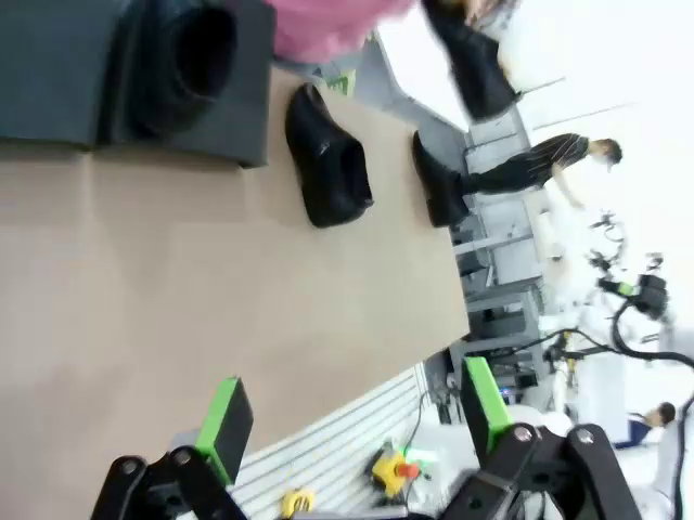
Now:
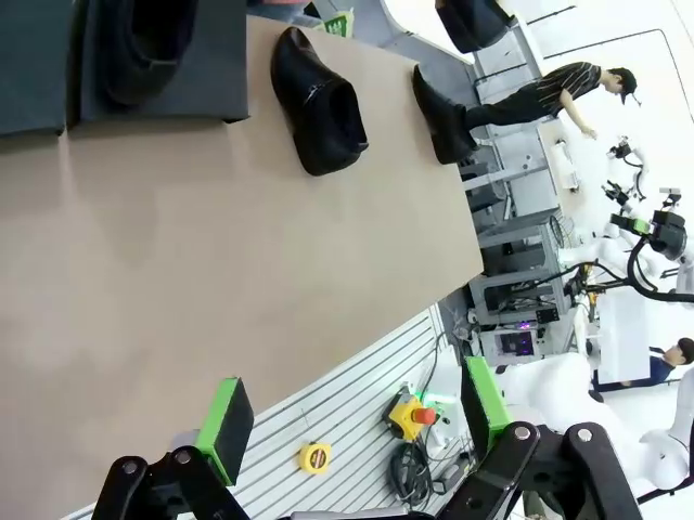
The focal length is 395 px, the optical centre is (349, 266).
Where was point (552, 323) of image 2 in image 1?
[530, 389]
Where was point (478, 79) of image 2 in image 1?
[468, 149]
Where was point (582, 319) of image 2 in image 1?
[561, 384]
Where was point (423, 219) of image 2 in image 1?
[415, 279]
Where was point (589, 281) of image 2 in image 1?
[568, 348]
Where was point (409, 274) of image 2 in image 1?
[400, 331]
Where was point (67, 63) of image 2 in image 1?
[103, 84]
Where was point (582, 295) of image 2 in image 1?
[561, 361]
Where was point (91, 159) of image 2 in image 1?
[113, 184]
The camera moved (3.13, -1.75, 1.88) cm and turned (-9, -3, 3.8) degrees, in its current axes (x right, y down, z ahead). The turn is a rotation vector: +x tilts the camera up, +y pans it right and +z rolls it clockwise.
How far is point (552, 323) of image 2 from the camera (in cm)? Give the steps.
In image 1: (530, 389)
Lens distortion: too large to triangulate
Depth: about 249.3 cm
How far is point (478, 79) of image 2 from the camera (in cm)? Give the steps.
In image 1: (468, 149)
Lens distortion: too large to triangulate
Depth: about 426.6 cm
